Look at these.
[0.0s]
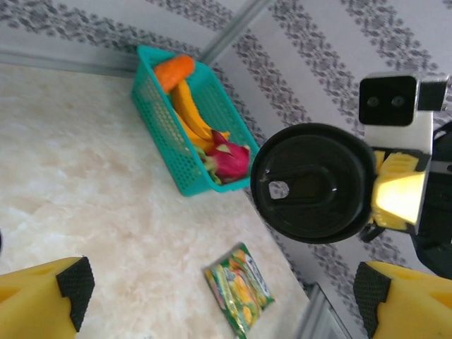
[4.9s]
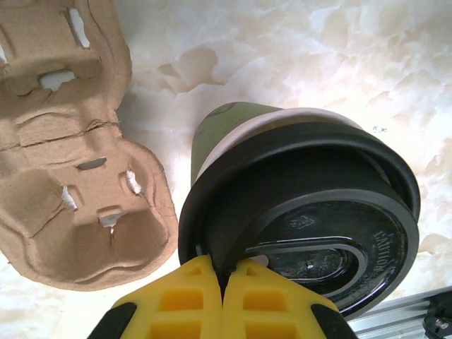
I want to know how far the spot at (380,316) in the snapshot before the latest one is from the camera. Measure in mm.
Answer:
81 mm
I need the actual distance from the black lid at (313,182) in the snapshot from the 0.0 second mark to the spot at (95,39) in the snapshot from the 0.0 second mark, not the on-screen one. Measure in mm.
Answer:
568 mm
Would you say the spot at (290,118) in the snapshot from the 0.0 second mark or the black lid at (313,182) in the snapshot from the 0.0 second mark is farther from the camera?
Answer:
the spot at (290,118) in the snapshot from the 0.0 second mark
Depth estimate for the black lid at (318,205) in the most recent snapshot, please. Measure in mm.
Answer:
81 mm
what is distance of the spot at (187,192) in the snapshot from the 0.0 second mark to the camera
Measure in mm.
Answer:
576 mm
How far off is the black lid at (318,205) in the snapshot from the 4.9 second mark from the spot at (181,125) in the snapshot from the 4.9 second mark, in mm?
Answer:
140 mm
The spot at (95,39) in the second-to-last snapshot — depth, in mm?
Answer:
564 mm
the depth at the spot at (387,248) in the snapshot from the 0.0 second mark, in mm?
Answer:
677 mm
